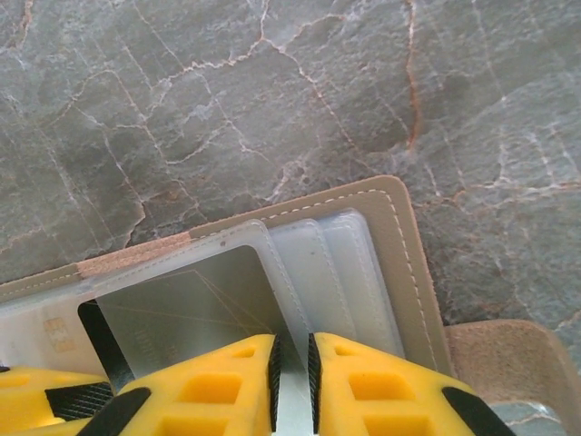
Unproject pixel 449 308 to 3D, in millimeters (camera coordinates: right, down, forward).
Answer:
(39, 23, 87)

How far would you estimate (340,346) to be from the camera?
0.081 m

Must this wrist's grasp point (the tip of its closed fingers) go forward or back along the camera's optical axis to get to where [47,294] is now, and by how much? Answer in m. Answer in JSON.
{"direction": "forward", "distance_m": 0.023}

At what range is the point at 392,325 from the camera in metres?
0.086

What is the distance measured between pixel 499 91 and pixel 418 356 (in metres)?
0.065

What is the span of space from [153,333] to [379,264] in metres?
0.067

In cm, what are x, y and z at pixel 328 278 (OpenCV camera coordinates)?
(0.8, 1.5, 8.6)

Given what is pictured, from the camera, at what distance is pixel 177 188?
0.100m

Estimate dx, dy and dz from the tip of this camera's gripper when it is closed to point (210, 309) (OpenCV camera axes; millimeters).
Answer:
(-23, -10, 2)

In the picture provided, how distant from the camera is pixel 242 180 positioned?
0.308 feet

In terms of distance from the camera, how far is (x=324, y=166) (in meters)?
0.088

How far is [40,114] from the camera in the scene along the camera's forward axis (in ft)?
0.348

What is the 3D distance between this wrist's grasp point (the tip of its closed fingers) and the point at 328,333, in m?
0.012

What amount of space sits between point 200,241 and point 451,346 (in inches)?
2.82

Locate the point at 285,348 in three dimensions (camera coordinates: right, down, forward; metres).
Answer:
(-0.002, 0.035, 0.092)

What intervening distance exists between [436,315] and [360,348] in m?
0.022

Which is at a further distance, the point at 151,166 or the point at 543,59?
the point at 151,166

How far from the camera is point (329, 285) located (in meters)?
0.087

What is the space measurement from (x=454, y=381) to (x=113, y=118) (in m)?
0.106

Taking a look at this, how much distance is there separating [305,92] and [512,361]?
0.269 ft

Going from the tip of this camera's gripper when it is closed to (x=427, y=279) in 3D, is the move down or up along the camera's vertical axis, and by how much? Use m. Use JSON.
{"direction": "up", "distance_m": 0.020}

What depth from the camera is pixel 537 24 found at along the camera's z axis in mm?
70

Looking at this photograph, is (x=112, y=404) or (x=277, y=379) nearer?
(x=112, y=404)

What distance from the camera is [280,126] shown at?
0.289 feet
